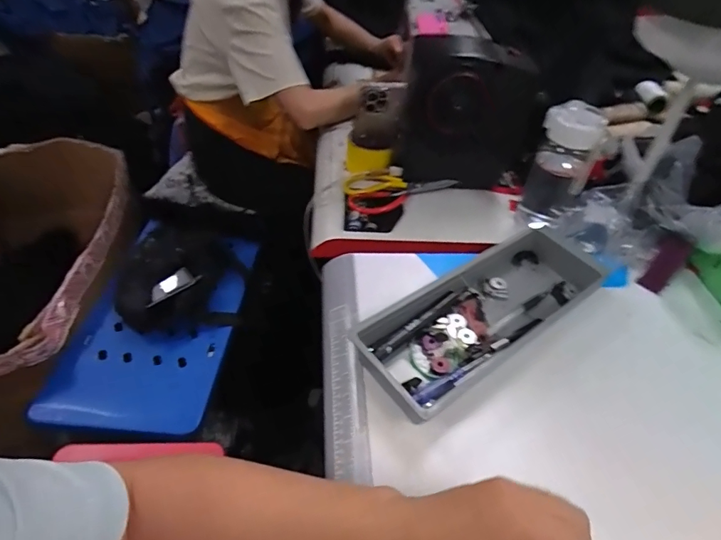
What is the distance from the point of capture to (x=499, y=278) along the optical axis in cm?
57.9

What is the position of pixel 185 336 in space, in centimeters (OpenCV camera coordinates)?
(-33.3, 12.7, 87.3)

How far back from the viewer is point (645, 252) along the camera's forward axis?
62.2 centimetres

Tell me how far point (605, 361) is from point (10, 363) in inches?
34.51

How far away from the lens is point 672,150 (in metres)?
0.62

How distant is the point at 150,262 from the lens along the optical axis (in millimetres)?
915

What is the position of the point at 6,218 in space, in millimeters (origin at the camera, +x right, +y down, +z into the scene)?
(-939, -136, 1236)

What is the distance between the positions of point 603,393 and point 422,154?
0.42 m

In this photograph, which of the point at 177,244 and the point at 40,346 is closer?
the point at 40,346

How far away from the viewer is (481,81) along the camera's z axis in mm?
617

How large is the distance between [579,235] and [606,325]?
0.540 feet

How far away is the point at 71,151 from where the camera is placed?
4.016 ft

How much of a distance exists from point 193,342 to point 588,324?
680 millimetres

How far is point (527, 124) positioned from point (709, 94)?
2.516ft

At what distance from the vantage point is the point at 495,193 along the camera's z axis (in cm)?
74.6

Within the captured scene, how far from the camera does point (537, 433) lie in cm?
44.0

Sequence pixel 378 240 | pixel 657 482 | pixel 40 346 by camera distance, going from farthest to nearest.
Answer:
pixel 40 346, pixel 378 240, pixel 657 482

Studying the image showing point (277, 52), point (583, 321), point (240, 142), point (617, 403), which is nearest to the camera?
point (617, 403)

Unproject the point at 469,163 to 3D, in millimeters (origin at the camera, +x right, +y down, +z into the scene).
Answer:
(173, -169, 714)

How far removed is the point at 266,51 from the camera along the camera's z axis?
2.894 ft

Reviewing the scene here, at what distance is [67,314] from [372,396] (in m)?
0.65

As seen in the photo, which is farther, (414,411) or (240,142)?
(240,142)

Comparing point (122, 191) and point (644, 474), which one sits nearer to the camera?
point (644, 474)
